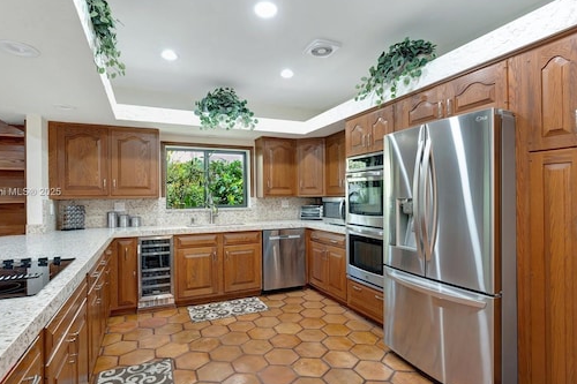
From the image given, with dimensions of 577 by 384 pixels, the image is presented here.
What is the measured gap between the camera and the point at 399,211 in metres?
2.37

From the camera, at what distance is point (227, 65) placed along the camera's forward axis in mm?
3003

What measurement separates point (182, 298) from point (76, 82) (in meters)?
2.42

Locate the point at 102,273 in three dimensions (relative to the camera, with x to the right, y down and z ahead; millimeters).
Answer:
(-1531, 672, 2514)

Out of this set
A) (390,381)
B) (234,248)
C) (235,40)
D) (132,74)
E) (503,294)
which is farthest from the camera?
(234,248)

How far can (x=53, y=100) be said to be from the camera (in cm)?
262

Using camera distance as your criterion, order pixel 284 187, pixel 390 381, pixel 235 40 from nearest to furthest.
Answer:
pixel 390 381
pixel 235 40
pixel 284 187

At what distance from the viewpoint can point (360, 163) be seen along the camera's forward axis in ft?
10.1

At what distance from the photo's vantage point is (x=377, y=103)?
2.81 meters

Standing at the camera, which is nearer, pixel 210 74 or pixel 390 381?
pixel 390 381

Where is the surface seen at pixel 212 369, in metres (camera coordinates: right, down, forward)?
(-0.55, 1.30, 2.25)

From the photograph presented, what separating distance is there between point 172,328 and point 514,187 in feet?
9.78

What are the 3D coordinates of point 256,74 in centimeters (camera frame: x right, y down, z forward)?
(-34, -124, 327)

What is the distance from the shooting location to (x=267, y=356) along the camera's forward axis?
243 cm

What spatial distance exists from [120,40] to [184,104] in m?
1.50

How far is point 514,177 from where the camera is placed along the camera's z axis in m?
1.83

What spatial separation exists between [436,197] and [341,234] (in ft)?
5.19

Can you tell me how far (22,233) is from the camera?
3.38 metres

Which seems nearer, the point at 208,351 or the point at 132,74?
the point at 208,351

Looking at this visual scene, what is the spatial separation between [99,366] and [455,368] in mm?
2457

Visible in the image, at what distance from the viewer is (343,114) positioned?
3.39 meters

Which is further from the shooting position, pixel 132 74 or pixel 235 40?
pixel 132 74

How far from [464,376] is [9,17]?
9.99 feet
